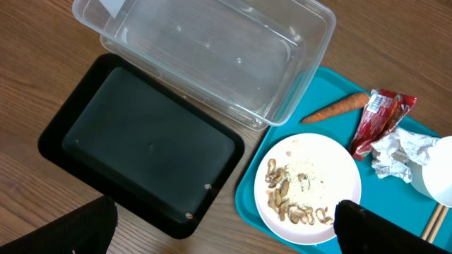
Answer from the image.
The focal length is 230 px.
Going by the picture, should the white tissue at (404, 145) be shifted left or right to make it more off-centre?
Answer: right
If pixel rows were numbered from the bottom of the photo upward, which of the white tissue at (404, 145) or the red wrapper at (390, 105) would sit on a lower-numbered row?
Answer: the white tissue
